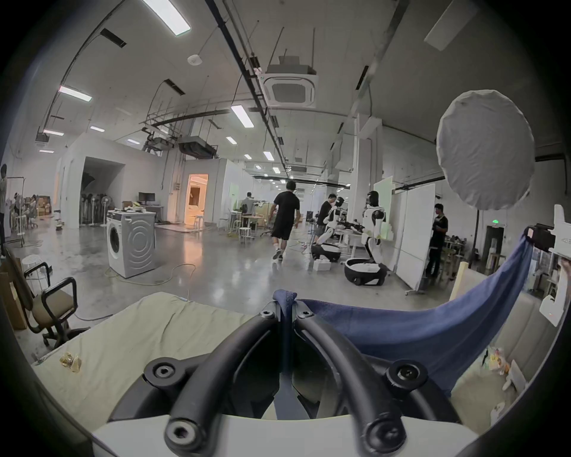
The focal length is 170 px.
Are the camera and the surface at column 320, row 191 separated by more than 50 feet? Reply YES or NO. NO.
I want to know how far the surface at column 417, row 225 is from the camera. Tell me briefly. The camera is 7.7 feet from the surface at column 417, row 225.
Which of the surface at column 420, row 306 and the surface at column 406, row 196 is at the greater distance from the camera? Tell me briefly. The surface at column 406, row 196 is more distant.
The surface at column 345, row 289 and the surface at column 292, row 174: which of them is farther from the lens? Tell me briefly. The surface at column 292, row 174, I'd say.
